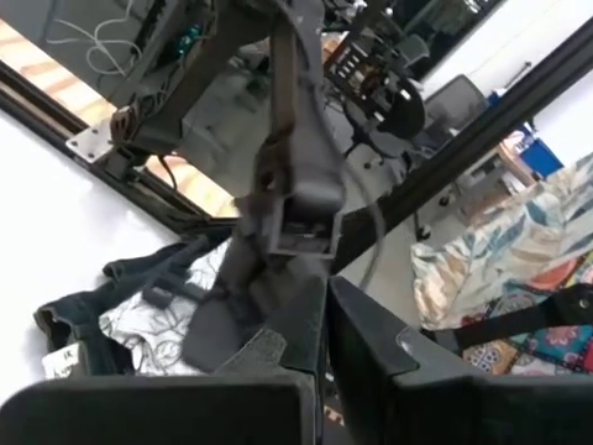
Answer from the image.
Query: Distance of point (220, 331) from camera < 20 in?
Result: Yes.
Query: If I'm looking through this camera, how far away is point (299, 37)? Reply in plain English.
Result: Along the camera's viewing axis, point (299, 37) is 38.2 cm out.
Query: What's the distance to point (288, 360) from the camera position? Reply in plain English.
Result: Point (288, 360) has a depth from the camera of 6.2 cm.
